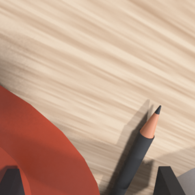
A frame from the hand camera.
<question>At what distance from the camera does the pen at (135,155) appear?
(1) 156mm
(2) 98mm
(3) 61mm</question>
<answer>2</answer>
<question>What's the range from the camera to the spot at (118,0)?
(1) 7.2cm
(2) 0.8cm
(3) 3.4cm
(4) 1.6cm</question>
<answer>1</answer>
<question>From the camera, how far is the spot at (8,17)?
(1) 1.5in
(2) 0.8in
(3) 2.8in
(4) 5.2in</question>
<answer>3</answer>
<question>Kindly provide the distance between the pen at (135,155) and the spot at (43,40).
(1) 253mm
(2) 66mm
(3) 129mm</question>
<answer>2</answer>
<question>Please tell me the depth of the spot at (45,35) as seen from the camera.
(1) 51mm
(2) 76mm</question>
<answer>2</answer>
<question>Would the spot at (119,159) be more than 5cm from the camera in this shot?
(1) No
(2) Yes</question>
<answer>2</answer>
